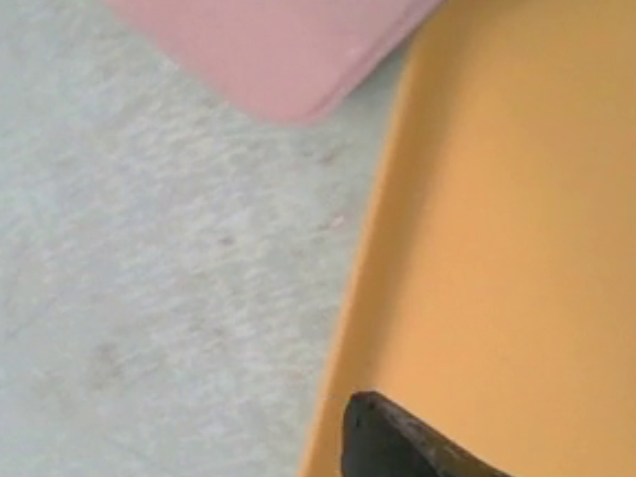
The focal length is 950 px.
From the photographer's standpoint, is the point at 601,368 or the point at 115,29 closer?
the point at 601,368

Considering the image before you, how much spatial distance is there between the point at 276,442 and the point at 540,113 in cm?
11.0

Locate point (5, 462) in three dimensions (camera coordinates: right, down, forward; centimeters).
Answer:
(-10.2, 7.4, 29.6)

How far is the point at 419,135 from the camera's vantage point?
0.728 ft

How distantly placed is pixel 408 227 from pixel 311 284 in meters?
0.030

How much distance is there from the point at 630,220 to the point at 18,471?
0.645 feet

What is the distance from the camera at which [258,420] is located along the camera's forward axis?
259 millimetres

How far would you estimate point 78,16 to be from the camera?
25.0cm

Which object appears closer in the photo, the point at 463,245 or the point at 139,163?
the point at 463,245

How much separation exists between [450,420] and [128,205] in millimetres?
101

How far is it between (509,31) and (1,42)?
5.39 inches

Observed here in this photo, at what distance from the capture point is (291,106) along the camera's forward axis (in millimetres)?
208

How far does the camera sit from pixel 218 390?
26.1 cm

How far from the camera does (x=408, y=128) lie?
0.718 ft

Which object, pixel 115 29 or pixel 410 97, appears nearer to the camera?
pixel 410 97

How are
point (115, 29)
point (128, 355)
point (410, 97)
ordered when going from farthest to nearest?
1. point (128, 355)
2. point (115, 29)
3. point (410, 97)

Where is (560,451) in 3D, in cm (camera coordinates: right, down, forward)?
(5.5, 5.0, 23.1)

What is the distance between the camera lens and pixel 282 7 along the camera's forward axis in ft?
0.638

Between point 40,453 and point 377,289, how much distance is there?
0.127m

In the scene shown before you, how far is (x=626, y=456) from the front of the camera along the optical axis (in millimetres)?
226

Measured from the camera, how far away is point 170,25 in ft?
0.669

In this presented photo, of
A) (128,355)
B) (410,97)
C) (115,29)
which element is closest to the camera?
(410,97)

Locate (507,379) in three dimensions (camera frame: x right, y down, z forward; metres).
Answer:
(0.043, 0.033, 0.231)
